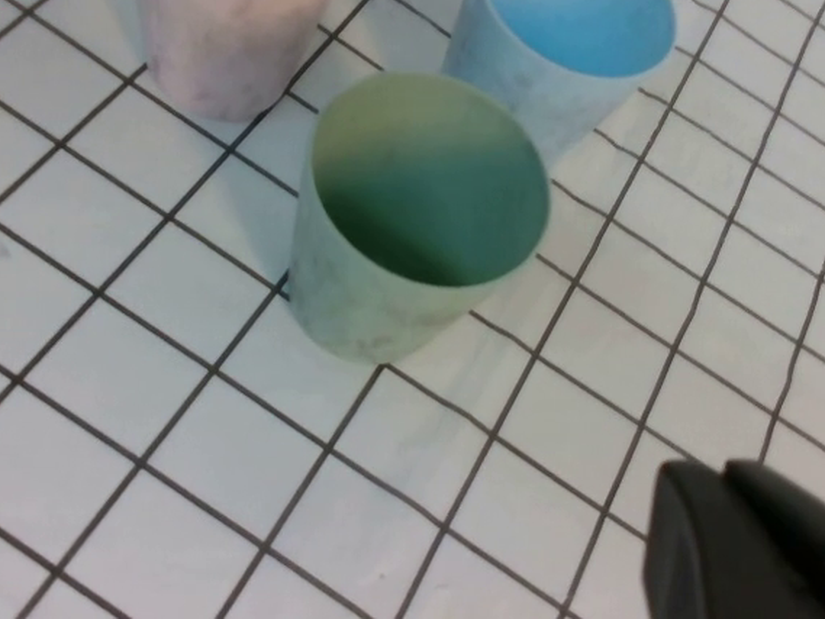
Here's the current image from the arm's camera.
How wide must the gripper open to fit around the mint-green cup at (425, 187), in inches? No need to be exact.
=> Approximately 3 in.
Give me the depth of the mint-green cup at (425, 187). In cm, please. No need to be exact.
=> 32 cm or so.
